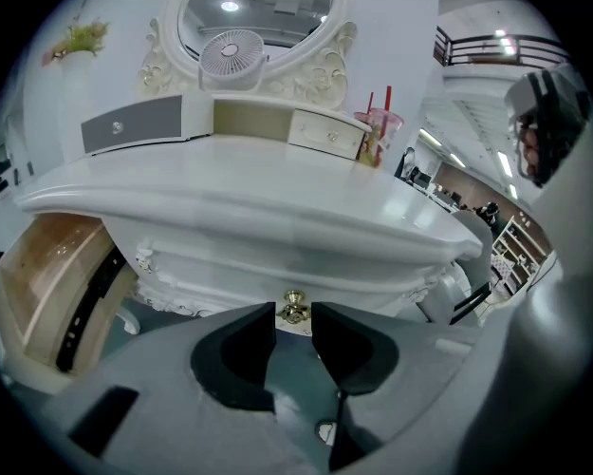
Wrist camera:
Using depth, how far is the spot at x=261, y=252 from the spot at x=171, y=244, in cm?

7.6 cm or so.

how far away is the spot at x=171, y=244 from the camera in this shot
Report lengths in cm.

Roughly 9.2 cm.

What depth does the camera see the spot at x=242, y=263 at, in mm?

97 mm, roughly.

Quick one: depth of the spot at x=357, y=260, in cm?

It's 9.6 cm away.

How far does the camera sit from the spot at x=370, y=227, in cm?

8.1 cm, roughly.

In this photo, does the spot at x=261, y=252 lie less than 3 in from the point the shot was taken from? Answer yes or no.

No

